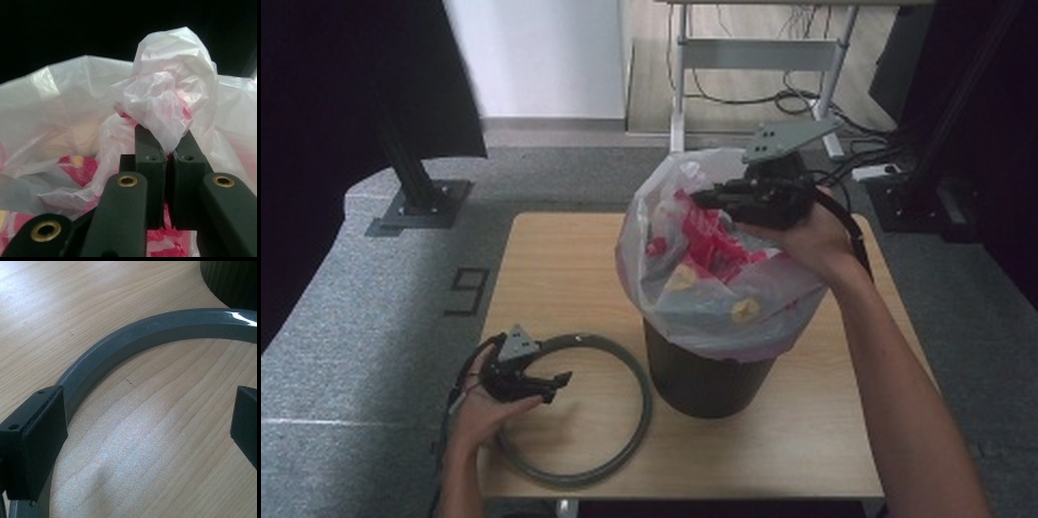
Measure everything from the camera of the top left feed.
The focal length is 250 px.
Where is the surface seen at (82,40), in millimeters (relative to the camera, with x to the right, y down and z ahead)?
(-233, -446, 1279)

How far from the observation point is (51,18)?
1143 mm

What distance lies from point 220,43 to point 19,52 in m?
1.061

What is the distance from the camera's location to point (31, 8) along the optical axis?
1082mm

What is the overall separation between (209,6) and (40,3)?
2.807 ft

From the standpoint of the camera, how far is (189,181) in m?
0.078

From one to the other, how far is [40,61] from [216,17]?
3.151 feet

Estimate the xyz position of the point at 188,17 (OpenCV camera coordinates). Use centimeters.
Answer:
(33.0, -60.9, 135.8)

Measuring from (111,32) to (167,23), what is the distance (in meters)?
0.333

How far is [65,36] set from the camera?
4.021 feet

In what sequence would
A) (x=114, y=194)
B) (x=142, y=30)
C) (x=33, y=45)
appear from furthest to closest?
(x=142, y=30), (x=33, y=45), (x=114, y=194)

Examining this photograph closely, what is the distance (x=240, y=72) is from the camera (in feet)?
4.570

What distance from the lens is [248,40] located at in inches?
50.45

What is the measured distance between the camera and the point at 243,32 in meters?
1.278

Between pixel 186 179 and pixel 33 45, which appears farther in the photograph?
pixel 33 45

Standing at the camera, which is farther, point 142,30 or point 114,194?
point 142,30

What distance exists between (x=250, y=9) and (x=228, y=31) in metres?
0.151

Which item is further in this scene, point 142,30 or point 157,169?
point 142,30

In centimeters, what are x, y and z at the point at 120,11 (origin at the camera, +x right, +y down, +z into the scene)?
(-3.9, -58.3, 124.8)

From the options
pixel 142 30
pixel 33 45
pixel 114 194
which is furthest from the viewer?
pixel 142 30

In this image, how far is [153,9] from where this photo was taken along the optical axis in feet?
4.265

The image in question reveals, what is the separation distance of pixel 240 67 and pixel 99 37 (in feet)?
2.599

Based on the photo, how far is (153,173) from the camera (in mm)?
80
